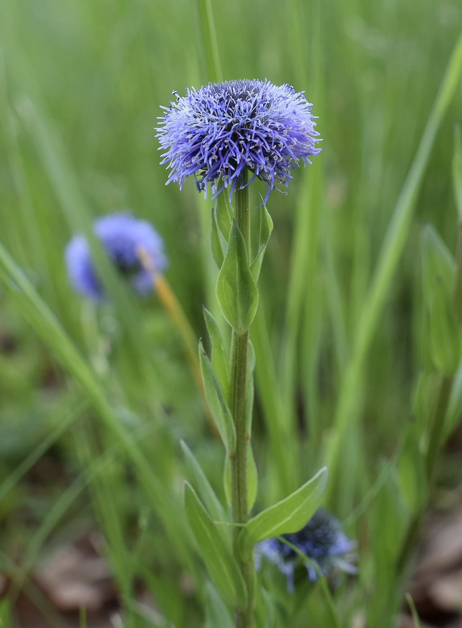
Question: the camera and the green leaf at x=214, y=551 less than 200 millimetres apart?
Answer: Yep

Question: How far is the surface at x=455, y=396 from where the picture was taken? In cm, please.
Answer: Depth: 13.0 centimetres.

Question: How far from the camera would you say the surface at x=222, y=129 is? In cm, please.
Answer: Its depth is about 9.3 centimetres.

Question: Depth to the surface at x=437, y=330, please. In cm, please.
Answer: About 12.1 centimetres from the camera.

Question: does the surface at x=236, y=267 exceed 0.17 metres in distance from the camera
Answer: Nope

